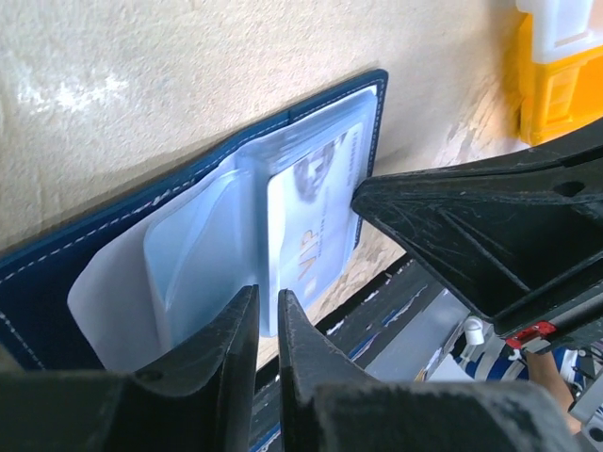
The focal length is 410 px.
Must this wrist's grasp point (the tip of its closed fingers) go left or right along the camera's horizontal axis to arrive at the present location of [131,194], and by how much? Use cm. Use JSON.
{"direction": "left", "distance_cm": 3.4}

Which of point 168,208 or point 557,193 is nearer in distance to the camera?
point 168,208

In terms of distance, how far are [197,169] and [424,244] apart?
0.110m

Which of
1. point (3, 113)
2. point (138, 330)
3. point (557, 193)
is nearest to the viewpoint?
point (3, 113)

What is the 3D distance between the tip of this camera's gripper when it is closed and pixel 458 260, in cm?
8.9

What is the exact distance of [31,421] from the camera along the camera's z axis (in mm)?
30

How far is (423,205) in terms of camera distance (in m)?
0.173

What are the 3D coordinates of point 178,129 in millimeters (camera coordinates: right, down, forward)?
(-34, -26, 110)

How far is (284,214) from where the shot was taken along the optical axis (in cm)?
14.2

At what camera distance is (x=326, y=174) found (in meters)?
0.155

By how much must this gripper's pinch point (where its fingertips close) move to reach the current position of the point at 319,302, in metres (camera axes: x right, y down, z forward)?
(0.023, 0.021, 0.099)

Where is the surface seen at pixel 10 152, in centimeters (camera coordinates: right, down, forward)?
(-6.0, -1.5, 8.1)

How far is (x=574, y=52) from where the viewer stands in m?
0.250

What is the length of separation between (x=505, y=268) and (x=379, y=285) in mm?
152

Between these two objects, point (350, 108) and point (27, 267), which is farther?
point (350, 108)

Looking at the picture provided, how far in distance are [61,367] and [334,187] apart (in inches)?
4.44

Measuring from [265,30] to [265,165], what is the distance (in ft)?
0.127

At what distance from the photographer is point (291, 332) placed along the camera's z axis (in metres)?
0.098

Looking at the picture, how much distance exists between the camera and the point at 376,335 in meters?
0.363

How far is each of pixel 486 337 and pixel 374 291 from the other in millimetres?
1250

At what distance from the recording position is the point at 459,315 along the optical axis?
79.5 cm

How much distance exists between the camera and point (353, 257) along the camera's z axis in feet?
0.837

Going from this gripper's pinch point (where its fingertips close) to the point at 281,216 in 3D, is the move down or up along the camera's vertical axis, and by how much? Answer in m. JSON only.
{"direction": "up", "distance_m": 0.029}

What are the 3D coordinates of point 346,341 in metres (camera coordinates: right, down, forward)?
(0.034, 0.089, 0.312)

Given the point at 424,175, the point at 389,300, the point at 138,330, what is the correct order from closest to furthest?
the point at 138,330, the point at 424,175, the point at 389,300

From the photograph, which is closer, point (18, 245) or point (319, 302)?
point (18, 245)
